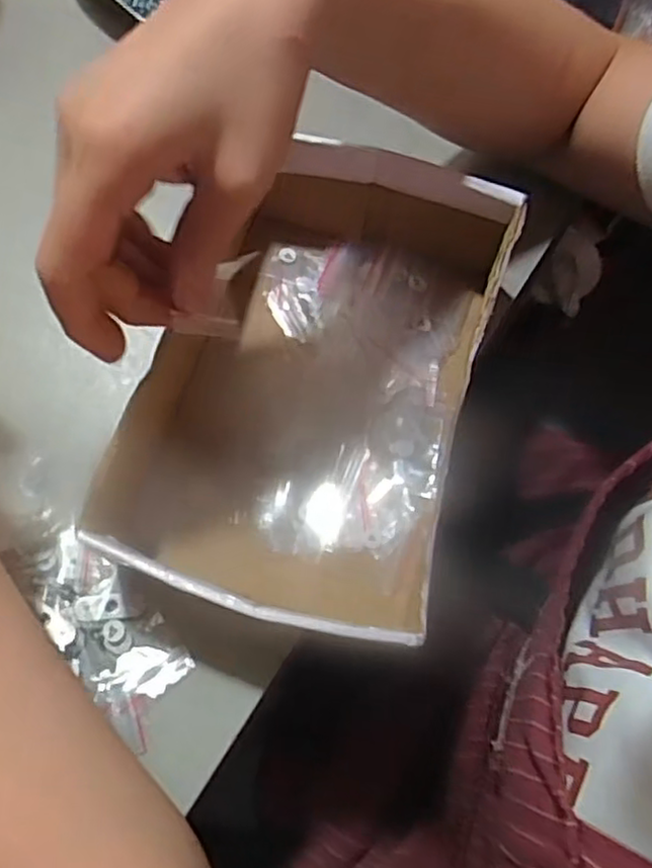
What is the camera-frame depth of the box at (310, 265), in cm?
34.8
